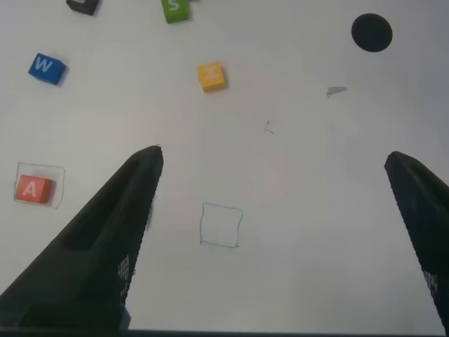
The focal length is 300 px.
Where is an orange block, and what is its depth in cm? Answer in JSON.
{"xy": [33, 191], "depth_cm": 35.3}
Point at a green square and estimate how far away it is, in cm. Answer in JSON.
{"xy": [179, 17], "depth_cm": 40.0}
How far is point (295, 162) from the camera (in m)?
0.39
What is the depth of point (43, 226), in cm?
36.3
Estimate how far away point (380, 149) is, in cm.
40.1
